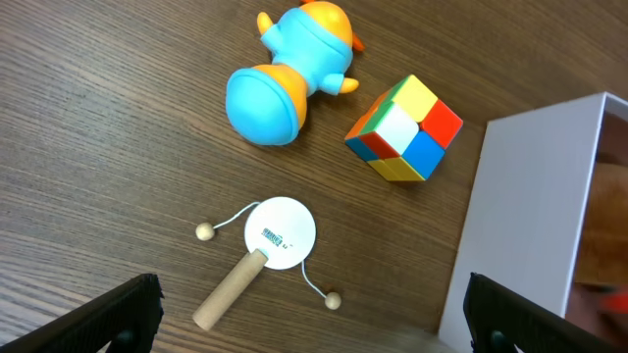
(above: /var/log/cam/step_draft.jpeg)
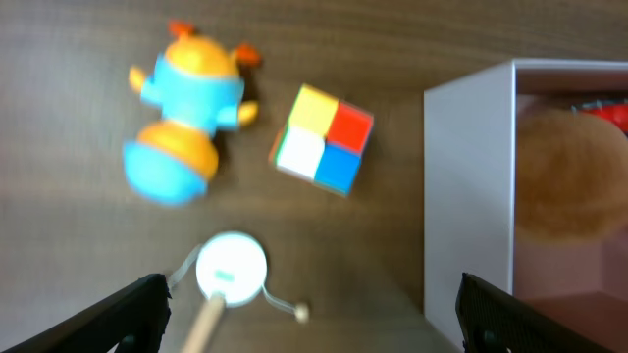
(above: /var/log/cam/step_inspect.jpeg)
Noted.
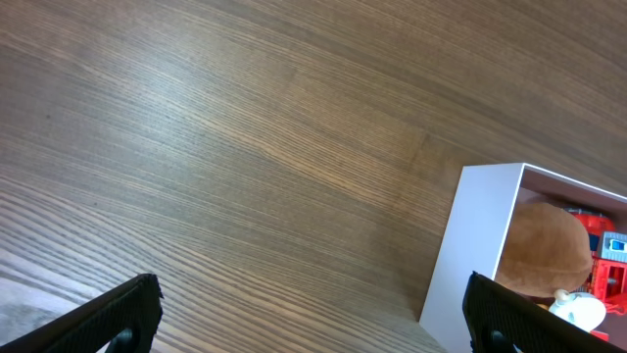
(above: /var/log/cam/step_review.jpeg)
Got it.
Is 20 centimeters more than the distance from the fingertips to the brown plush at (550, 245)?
No.
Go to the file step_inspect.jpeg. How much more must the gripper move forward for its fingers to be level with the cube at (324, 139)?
Close to 11.4 centimeters.
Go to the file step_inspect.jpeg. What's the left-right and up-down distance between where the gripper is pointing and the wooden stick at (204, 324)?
Jog 7.7 centimeters to the left and 12.0 centimeters down.
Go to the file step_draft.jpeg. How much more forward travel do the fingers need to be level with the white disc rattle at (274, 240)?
That'd be 10.7 centimeters.
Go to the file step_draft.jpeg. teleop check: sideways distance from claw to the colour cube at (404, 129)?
My estimate is 5.8 centimeters to the right.
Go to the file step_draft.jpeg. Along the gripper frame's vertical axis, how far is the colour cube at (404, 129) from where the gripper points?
Go 1.0 centimeters up.
